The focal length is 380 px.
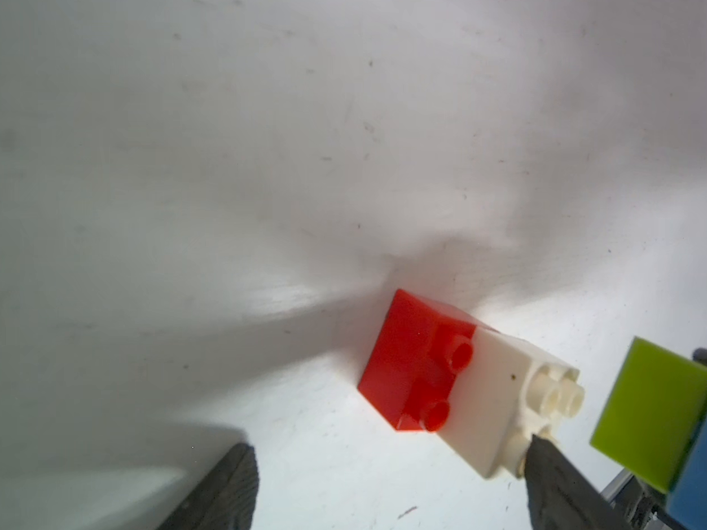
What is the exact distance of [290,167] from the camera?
0.08 m

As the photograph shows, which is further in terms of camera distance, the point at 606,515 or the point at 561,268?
the point at 561,268

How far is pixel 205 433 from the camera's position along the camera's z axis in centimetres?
9.3

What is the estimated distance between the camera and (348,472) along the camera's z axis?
0.402 ft

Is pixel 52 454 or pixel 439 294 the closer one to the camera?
pixel 52 454

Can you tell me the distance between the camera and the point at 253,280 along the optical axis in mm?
86

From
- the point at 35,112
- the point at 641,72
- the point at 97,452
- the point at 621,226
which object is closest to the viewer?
the point at 35,112

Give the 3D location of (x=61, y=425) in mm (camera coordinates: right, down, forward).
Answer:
(-53, 27, 77)

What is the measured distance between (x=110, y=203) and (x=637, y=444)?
131 mm

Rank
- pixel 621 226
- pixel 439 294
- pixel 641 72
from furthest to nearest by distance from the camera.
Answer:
pixel 621 226
pixel 641 72
pixel 439 294

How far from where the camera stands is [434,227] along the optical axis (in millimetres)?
108

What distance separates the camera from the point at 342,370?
109mm

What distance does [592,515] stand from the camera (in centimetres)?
6.6

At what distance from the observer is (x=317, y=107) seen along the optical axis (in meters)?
0.08

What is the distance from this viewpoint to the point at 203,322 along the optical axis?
0.276 ft

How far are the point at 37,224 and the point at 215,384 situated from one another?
4.4 centimetres

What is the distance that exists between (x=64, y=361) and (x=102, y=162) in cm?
3.4

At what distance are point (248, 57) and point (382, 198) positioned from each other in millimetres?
42

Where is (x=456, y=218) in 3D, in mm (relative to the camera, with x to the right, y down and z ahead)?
(31, -13, 111)

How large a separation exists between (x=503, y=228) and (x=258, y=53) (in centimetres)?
9.0

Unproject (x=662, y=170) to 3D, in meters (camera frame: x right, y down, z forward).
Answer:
(0.162, -0.046, 0.180)

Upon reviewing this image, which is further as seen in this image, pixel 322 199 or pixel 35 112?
pixel 322 199

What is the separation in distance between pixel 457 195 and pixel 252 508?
94 millimetres
